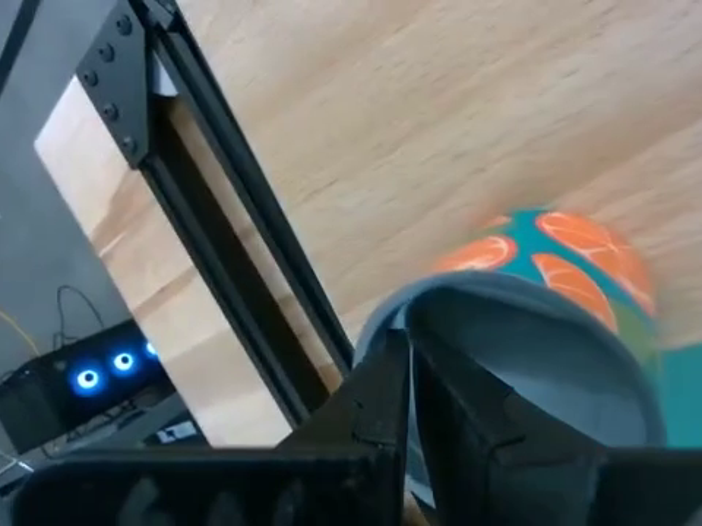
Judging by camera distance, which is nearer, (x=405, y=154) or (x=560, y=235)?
(x=560, y=235)

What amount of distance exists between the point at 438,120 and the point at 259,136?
0.229ft

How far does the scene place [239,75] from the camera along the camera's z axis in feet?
0.571

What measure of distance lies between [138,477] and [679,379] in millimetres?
154

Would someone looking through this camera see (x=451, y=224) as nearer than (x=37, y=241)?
Yes

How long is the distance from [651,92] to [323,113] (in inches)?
3.79

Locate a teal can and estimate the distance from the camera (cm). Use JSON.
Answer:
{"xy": [582, 278], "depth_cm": 10.2}

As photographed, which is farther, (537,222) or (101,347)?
(101,347)

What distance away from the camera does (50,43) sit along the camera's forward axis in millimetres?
1623

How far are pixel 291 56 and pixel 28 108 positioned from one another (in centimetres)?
208.4

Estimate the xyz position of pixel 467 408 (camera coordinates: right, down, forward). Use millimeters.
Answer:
(17, 21, 68)

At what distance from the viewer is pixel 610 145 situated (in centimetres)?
12.1

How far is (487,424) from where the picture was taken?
63 mm

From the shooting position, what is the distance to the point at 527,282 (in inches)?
3.87

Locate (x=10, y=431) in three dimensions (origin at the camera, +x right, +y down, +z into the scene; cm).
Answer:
(-113.1, 56.3, 159.6)

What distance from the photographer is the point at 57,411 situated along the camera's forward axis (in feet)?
4.613

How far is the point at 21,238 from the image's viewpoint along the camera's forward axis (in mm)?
2136

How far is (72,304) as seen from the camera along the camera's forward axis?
2.070 metres
